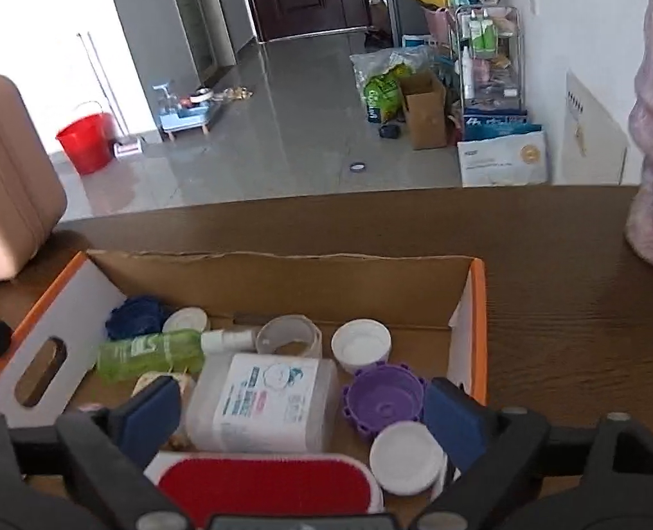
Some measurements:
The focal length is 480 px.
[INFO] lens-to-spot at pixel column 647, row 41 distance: 11 in
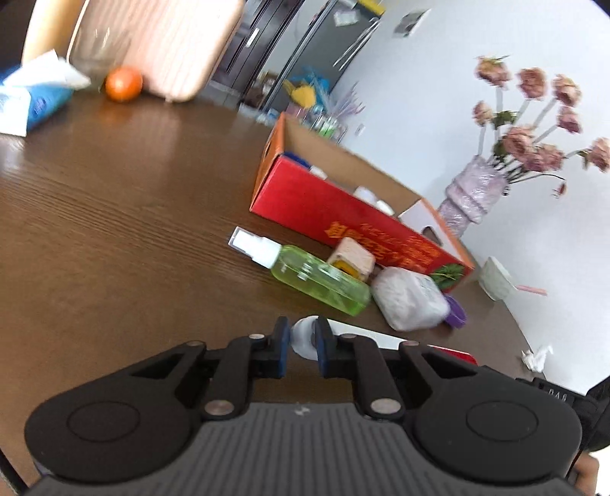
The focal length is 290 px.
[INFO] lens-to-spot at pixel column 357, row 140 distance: 72 in
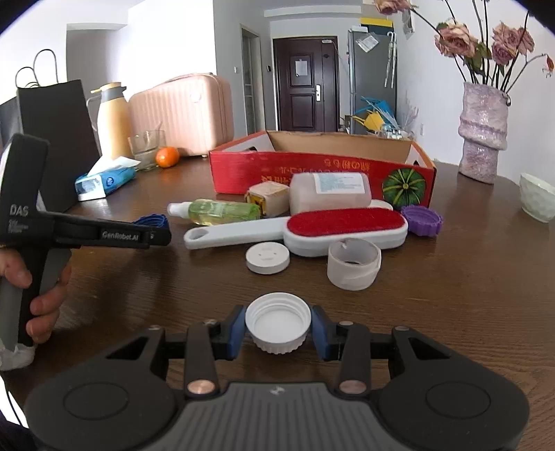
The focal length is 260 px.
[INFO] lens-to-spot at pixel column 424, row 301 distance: 7 in
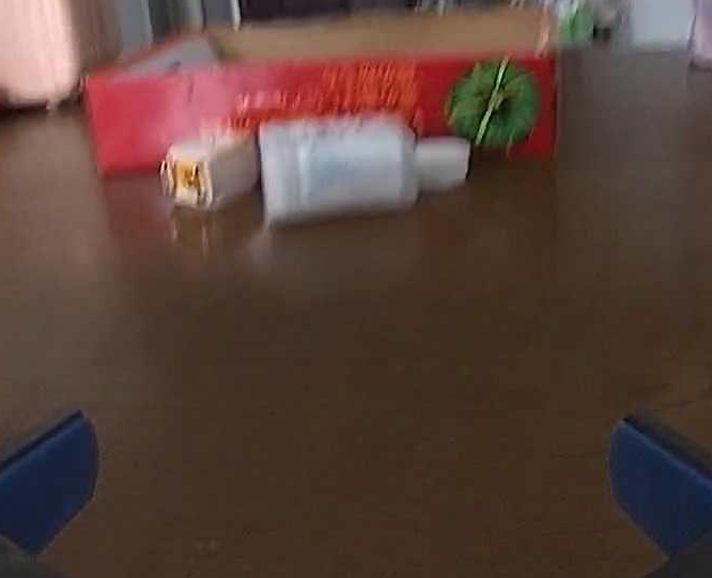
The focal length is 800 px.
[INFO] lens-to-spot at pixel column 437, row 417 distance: 10 in
